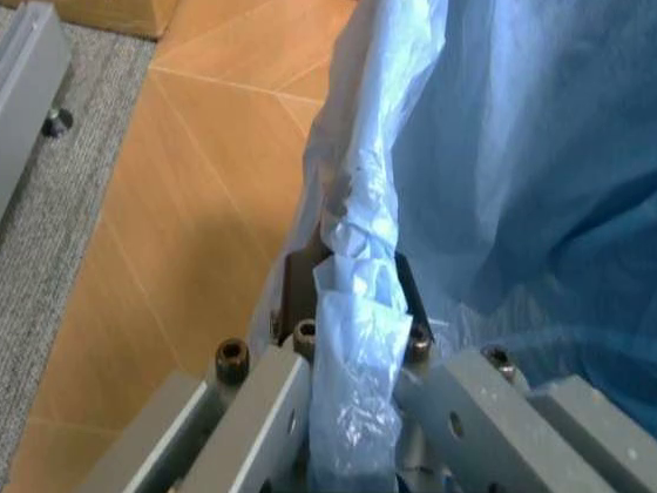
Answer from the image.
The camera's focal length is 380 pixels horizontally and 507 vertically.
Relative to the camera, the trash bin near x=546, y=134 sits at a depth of 20.9 centimetres.
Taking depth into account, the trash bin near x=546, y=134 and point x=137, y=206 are 45.3 centimetres apart.
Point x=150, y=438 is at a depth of 7.0 centimetres.
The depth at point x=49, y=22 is 44.8 centimetres.
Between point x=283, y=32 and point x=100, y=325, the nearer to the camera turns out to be point x=100, y=325.
